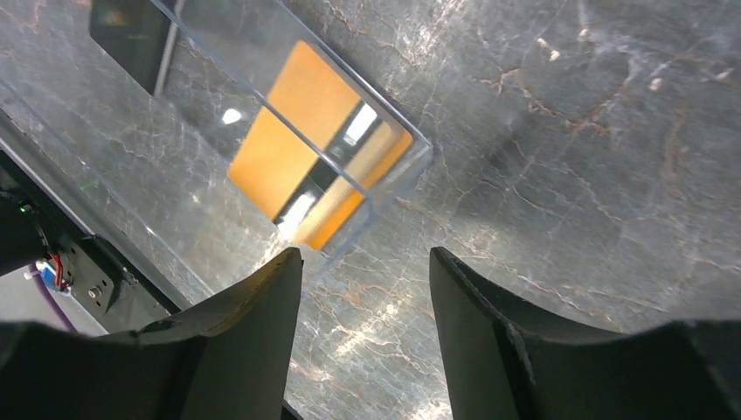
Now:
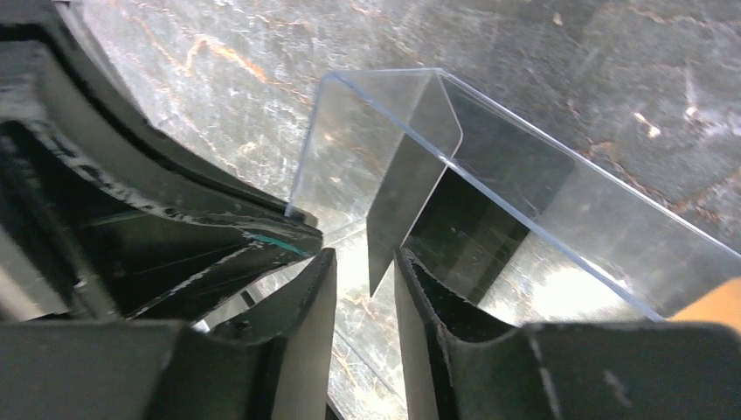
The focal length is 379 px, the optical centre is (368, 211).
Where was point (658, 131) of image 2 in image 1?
[558, 54]
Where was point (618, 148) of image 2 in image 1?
[525, 74]
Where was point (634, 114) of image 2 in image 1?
[537, 39]
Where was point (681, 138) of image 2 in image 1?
[576, 59]
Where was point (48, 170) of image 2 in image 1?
moved
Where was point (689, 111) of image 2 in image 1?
[582, 32]
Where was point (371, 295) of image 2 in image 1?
hidden
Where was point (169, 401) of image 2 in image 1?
on the gripper
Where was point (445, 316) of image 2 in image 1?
on the gripper
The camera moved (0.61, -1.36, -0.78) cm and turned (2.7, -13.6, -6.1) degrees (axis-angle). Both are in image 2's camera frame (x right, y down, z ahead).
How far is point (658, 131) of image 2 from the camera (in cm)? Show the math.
Same point in image 1: (558, 54)
Lens distortion: small
Without the rotation = (558, 54) rotated by (-2.7, 13.6, 6.1) degrees = (702, 79)
Shift in y = 79 - 131 = -52 px
Pixels from centre = 79 - 211 = -132 px
Depth = (focal length * move down - pixels from centre * move ahead) / shift = (379 * (-1.36) - (-132) * (-0.78)) / (-52) = (-515.44 - 102.96) / (-52) = -618.4 / (-52) = 11.9 cm
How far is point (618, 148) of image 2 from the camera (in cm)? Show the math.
Same point in image 1: (525, 74)
Lens distortion: small
Without the rotation = (525, 74) rotated by (-2.7, 13.6, 6.1) degrees = (656, 100)
Shift in y = 100 - 148 = -48 px
Pixels from centre = 100 - 211 = -111 px
Depth = (focal length * move down - pixels from centre * move ahead) / shift = (379 * (-1.36) - (-111) * (-0.78)) / (-48) = (-515.44 - 86.58) / (-48) = -602.02 / (-48) = 12.5 cm
